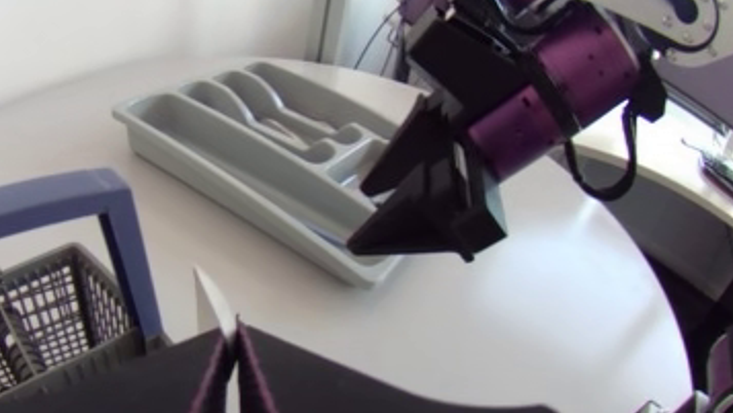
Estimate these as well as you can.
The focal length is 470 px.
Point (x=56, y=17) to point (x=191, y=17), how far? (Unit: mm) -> 317 millimeters.
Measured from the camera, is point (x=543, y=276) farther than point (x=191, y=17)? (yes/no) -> No.
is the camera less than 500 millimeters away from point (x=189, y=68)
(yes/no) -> No.
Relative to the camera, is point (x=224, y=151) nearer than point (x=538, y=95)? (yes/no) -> No.
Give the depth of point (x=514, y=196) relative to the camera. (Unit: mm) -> 651 millimeters.
